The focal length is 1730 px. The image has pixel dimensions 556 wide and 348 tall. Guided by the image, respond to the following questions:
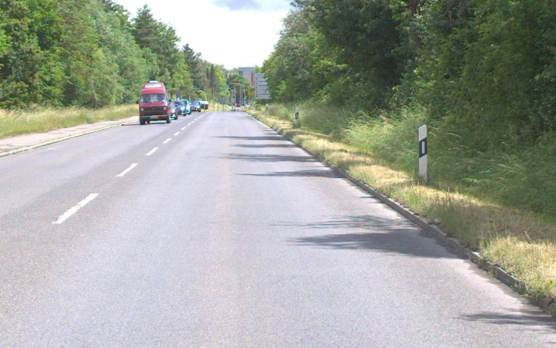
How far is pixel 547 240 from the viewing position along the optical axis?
56.9 ft

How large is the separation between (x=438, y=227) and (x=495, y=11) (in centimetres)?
2153

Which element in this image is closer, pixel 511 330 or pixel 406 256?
pixel 511 330

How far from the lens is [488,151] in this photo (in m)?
34.6

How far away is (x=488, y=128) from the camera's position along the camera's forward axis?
34.6 meters

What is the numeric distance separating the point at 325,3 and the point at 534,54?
3155 cm

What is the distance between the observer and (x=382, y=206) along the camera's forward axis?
24901mm

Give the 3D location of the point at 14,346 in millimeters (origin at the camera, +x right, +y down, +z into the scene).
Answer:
(-1644, 1066, 10785)

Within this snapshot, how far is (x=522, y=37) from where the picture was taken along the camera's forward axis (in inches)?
1323

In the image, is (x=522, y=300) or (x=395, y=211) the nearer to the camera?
(x=522, y=300)

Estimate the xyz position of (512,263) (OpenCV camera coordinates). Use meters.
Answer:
(2.05, 0.78, 15.20)

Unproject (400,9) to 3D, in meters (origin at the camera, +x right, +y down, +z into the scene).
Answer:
(3.89, -5.19, 54.84)

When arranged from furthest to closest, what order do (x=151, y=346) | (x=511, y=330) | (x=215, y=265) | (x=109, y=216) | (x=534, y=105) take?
(x=534, y=105)
(x=109, y=216)
(x=215, y=265)
(x=511, y=330)
(x=151, y=346)

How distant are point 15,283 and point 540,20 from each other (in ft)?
69.3

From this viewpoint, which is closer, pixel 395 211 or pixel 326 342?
pixel 326 342

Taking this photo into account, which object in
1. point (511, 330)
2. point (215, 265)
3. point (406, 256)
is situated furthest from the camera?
point (406, 256)

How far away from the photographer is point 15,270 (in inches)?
593

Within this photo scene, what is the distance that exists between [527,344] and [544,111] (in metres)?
24.0

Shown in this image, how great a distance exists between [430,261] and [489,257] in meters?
0.56

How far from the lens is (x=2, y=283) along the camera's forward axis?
14238 mm

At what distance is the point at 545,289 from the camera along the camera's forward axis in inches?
521

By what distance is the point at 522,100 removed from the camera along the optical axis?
3361 cm

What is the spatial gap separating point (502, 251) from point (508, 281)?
1.31 m
